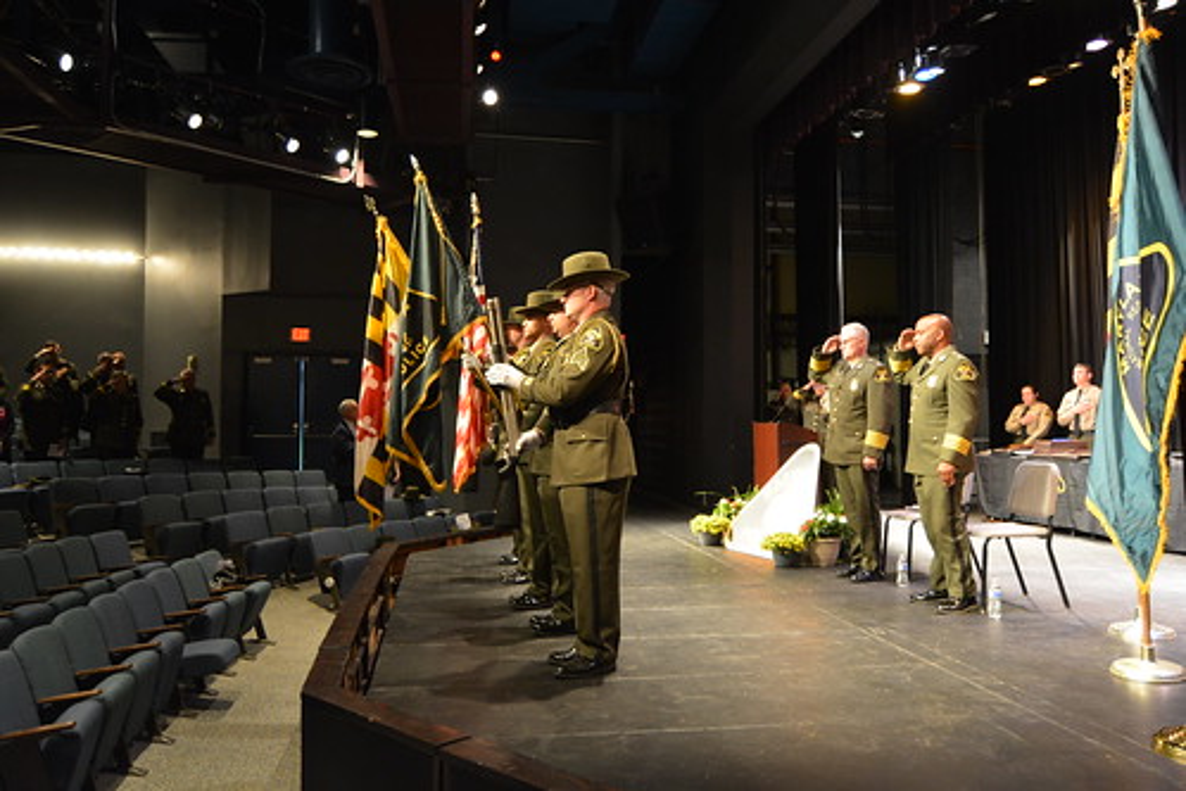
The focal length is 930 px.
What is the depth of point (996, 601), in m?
4.574
